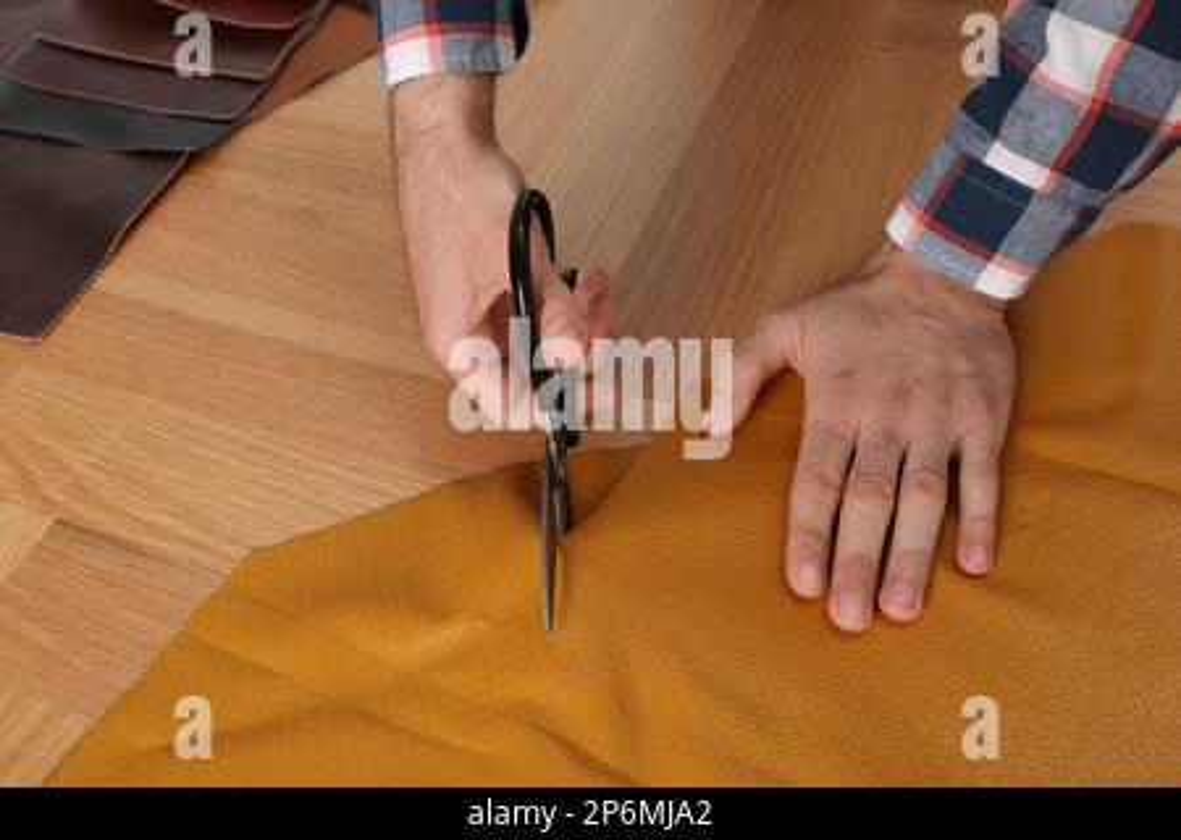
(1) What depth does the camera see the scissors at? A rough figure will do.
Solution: Approximately 85cm
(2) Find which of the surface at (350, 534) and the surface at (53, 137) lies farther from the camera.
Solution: The surface at (53, 137)
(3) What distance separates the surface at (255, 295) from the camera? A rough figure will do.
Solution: Approximately 106cm
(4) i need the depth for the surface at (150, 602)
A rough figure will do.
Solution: Approximately 90cm
